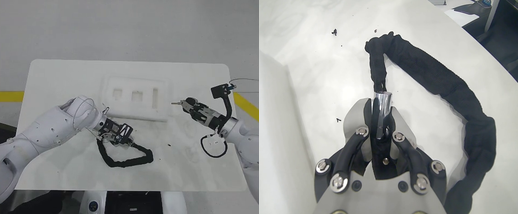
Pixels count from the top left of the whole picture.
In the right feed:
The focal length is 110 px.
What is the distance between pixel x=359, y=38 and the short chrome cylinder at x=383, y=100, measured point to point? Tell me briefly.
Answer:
141 mm
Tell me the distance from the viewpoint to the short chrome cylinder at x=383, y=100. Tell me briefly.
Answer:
Somewhere near 110 mm.
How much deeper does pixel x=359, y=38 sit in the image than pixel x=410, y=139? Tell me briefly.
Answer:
93 mm.
